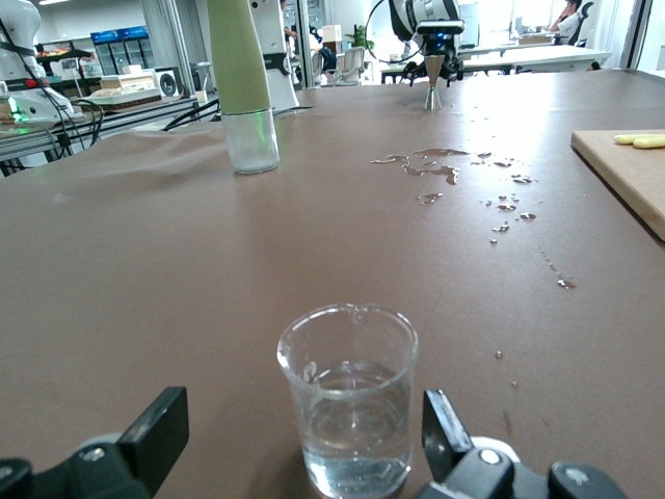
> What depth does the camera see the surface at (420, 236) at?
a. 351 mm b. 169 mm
a. 351 mm
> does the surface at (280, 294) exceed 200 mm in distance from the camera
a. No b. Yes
b. Yes
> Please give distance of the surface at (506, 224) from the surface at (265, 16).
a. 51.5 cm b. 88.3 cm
b. 88.3 cm
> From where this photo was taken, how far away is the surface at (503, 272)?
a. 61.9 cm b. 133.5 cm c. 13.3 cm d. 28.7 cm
d. 28.7 cm
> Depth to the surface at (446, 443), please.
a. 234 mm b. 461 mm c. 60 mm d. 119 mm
d. 119 mm
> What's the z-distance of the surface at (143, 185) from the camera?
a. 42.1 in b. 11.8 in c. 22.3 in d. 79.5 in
c. 22.3 in
